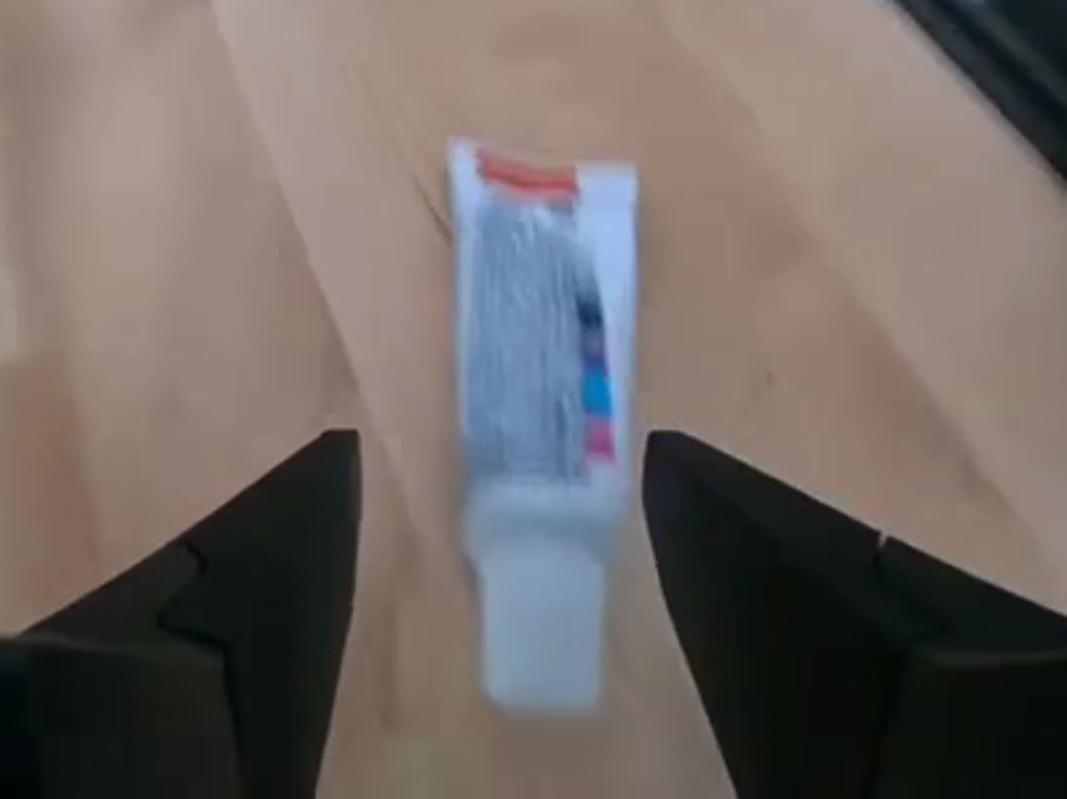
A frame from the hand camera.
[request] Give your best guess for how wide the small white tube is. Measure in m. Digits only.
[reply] 0.027
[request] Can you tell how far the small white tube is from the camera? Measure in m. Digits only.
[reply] 0.136
